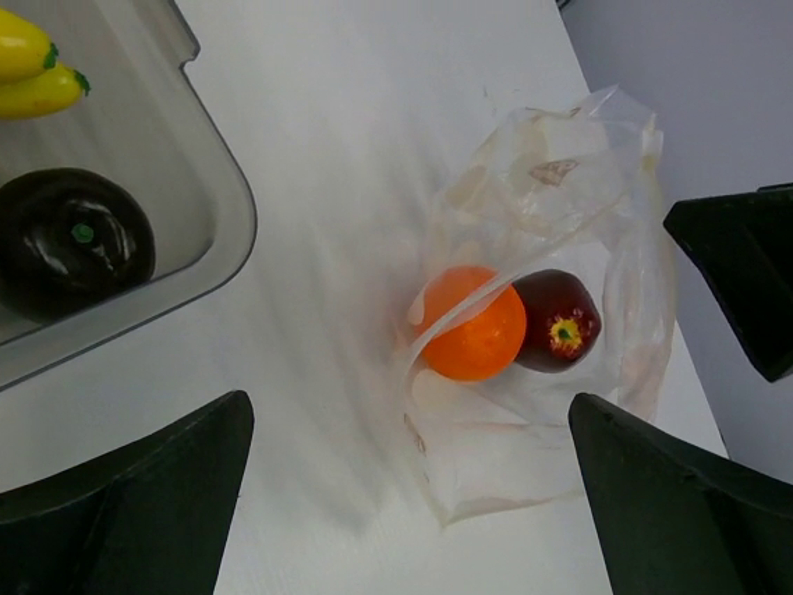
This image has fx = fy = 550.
[request] For someone standing behind the camera and looking the same way, is the dark red apple to their left or right?
[reply] right
[request] For someone looking through this camera's viewfinder, is the dark red apple on their right or left?
[reply] right
